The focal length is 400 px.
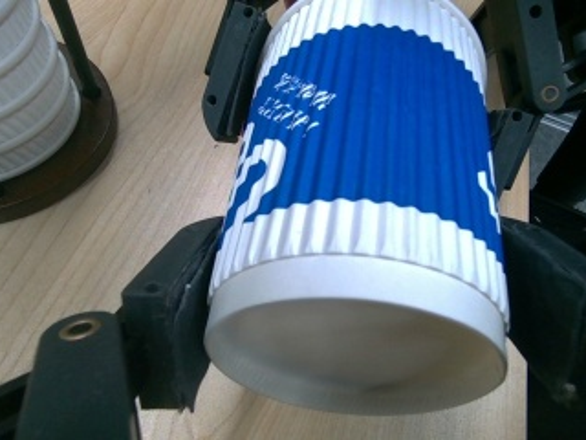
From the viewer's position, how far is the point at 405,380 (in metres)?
0.076

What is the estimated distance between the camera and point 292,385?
8.3 cm

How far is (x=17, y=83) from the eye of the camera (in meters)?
0.148

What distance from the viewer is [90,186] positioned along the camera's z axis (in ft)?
0.616

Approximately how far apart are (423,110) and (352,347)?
4.5 cm

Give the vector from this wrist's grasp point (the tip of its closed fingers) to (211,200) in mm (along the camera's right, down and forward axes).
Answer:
(-55, -17, 80)

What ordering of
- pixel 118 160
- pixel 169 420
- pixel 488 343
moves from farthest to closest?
pixel 118 160
pixel 169 420
pixel 488 343

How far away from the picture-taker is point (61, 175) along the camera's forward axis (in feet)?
0.580

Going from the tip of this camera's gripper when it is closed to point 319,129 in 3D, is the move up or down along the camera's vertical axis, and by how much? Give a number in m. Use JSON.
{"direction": "up", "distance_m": 0.024}

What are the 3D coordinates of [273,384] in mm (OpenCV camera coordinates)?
(-4, 34, 82)

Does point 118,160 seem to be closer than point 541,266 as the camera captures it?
No

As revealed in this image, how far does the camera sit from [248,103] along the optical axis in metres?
0.122

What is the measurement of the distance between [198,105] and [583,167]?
0.403m

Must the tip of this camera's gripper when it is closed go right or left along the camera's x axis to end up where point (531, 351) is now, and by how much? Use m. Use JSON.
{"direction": "right", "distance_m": 0.031}

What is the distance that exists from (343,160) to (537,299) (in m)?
0.047

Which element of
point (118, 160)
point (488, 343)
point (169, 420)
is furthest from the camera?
point (118, 160)

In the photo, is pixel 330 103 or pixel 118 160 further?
pixel 118 160

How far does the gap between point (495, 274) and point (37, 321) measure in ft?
0.537

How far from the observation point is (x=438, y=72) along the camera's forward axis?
8.0 centimetres

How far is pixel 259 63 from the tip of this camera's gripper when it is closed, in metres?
0.060

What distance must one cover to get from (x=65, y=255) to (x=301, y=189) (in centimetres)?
14.3

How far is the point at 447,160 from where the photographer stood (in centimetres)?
7.0

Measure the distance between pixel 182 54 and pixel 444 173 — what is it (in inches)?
8.33

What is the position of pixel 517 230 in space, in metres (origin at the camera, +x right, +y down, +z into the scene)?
(0.049, 0.002, 0.083)

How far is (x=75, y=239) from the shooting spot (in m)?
0.175

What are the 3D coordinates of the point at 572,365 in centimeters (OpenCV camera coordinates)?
(4.8, 2.5, 6.5)

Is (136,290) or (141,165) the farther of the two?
(141,165)
